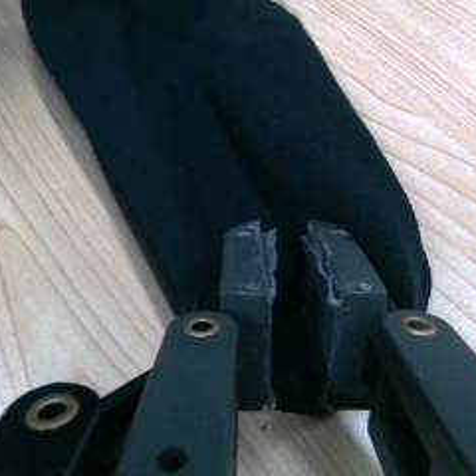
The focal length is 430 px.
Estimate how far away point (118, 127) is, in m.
0.137
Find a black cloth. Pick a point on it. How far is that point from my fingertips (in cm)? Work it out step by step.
Where the fingertips would meet: pixel (282, 270), depth: about 11.2 cm
Black cloth: pixel (231, 139), depth: about 12.4 cm
Ahead = object depth - fingertip depth = 12.4 - 11.2 = 1.2 cm
Right of the fingertips: about -1.4 cm
Down from the fingertips: about -3.7 cm
Distance = sqrt(ahead^2 + right^2 + down^2) = sqrt(1.2^2 + (-1.4)^2 + (-3.7)^2) = 4.1 cm
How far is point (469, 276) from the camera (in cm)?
11.2
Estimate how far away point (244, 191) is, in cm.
11.1
